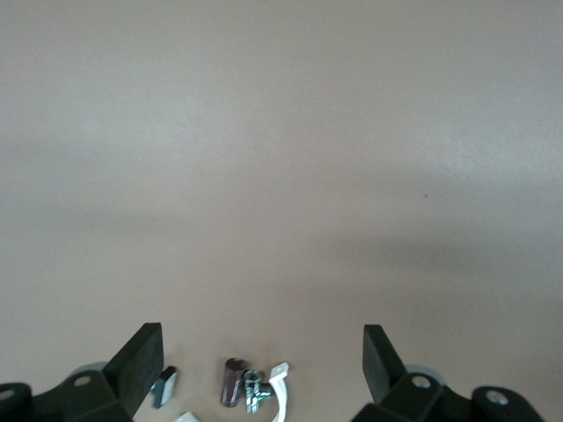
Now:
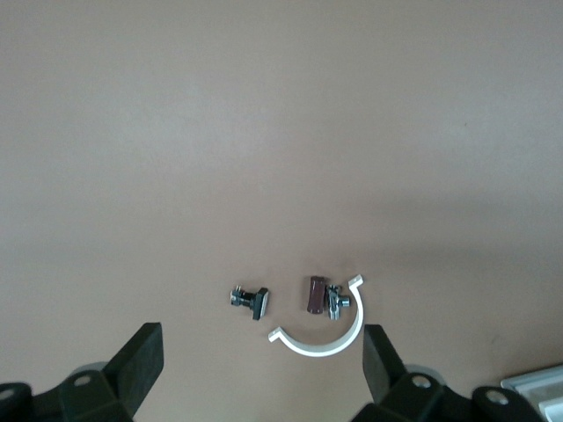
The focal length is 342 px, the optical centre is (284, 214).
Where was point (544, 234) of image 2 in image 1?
[510, 334]
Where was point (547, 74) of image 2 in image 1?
[530, 145]
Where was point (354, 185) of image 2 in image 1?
[286, 257]
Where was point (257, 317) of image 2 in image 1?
[157, 405]
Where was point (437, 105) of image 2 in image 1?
[393, 171]
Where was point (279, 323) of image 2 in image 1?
[189, 407]
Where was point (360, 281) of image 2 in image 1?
[284, 373]
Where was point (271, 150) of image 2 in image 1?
[185, 207]
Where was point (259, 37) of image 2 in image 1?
[175, 65]
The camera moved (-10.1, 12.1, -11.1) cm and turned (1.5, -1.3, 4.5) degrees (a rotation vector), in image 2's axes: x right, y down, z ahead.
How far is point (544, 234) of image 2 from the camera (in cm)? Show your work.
Match in image 1: (510, 334)
Lens distortion: small
Without the rotation = (510, 334) rotated by (-1.5, 1.3, -4.5) degrees = (533, 327)
Parallax in y = 327 - 234 = 93 px
Pixels from centre = 327 - 214 = 113 px
Depth = (focal length * move down - pixels from centre * move ahead) / parallax = (342 * 12.1 - 113 * (-11.1)) / 93 = (4138.2 - (-1254.3)) / 93 = 5392.5 / 93 = 58.0 cm
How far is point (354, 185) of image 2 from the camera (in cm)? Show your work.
Match in image 1: (286, 257)
Lens distortion: small
Without the rotation = (286, 257) rotated by (-1.5, 1.3, -4.5) degrees = (298, 266)
Parallax in y = 266 - 185 = 81 px
Pixels from centre = 266 - 214 = 52 px
Depth = (focal length * move down - pixels from centre * move ahead) / parallax = (342 * 12.1 - 52 * (-11.1)) / 81 = (4138.2 - (-577.2)) / 81 = 4715.4 / 81 = 58.2 cm
